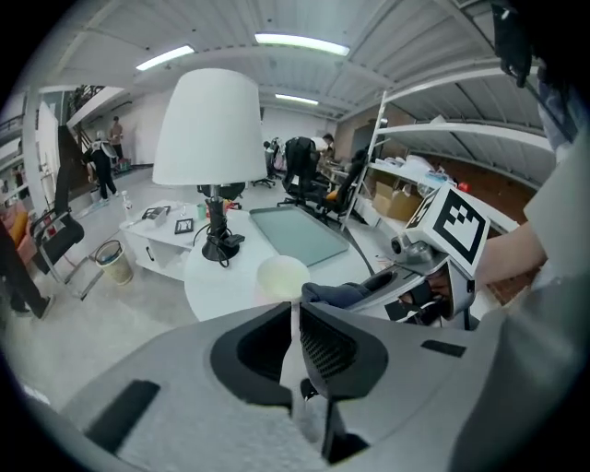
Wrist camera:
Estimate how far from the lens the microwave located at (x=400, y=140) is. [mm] I don't see the microwave anywhere in the frame.
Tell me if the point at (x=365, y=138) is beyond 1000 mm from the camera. yes
